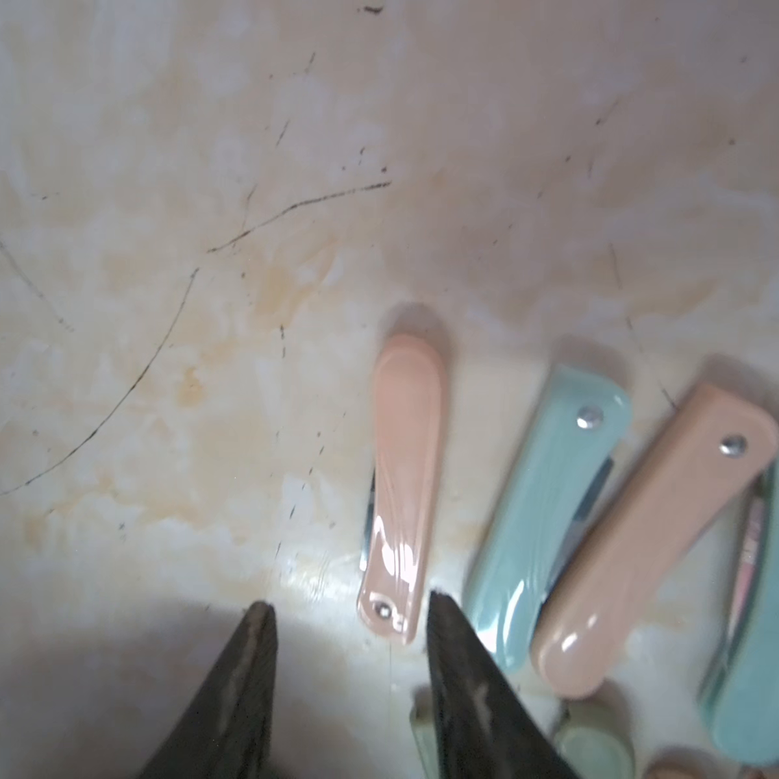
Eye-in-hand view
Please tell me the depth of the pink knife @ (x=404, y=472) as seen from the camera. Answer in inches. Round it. 6 inches
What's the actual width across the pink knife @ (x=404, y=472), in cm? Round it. 2 centimetres
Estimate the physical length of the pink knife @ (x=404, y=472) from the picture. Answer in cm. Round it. 11 centimetres
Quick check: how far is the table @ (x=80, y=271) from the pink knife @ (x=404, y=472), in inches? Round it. 6 inches
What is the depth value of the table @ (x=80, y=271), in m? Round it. 0.17 metres
